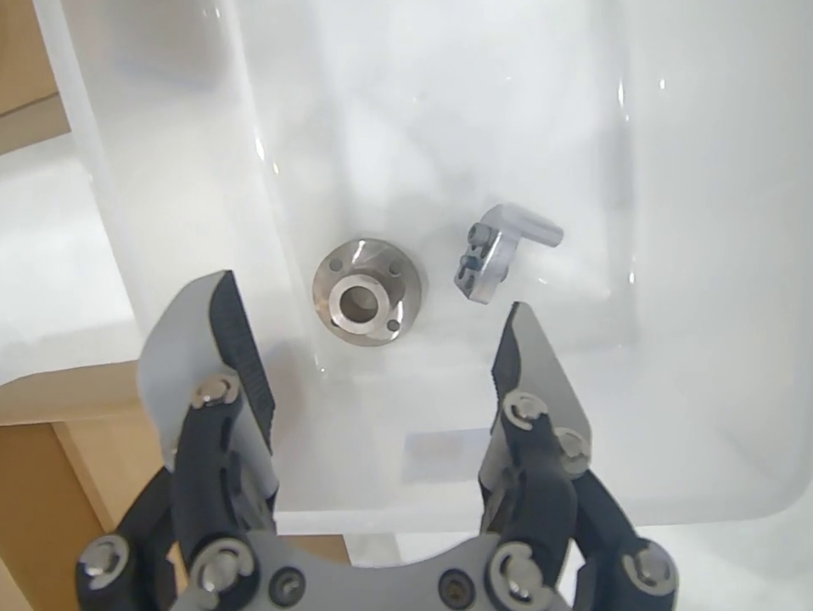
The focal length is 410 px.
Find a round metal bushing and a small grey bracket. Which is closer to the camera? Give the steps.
Round metal bushing: at (368, 295), depth ~ 20.0 cm
Small grey bracket: at (492, 239), depth ~ 17.6 cm
Depths: 17.6 < 20.0
Closer to the camera: small grey bracket
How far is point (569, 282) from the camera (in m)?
0.195
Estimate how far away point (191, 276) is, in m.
0.163
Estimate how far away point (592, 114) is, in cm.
17.2
